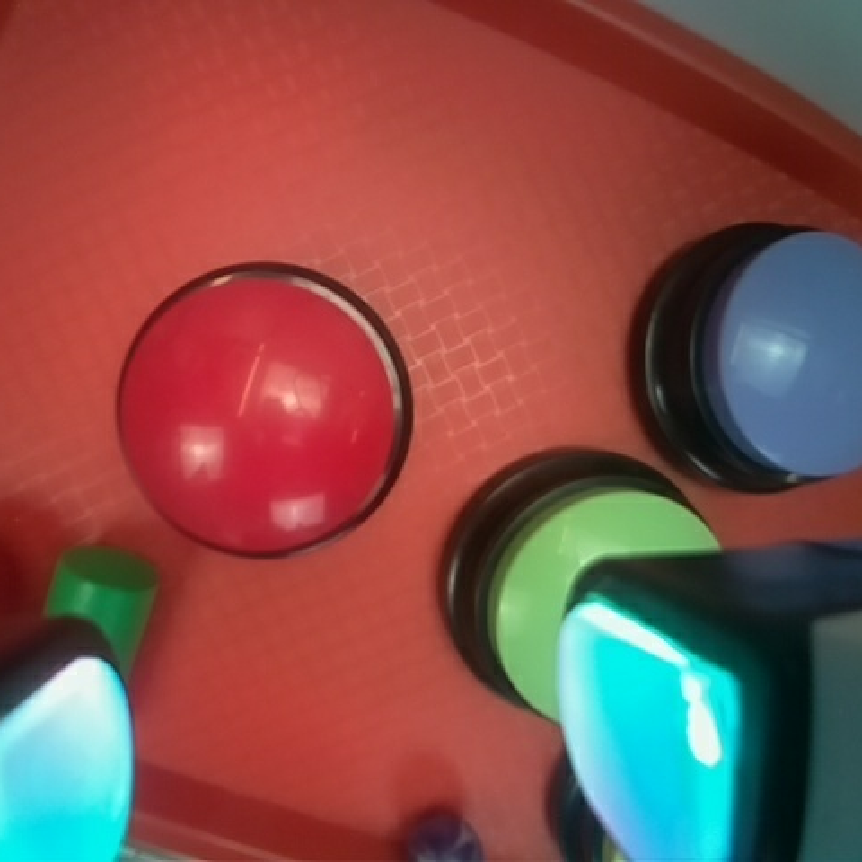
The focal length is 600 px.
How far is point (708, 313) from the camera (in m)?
0.165
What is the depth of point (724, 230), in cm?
17.7
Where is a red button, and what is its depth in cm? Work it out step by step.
Location: (261, 412)
Endpoints: (134, 478), (393, 340)
Apparent span = √((393 - 134)² + (478 - 340)²) = 293 px
Real span ≈ 7.8 cm
Depth = focal length · real span / apparent span = 600 · 7.8 / 293 = 16.0 cm
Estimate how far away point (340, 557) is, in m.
0.189
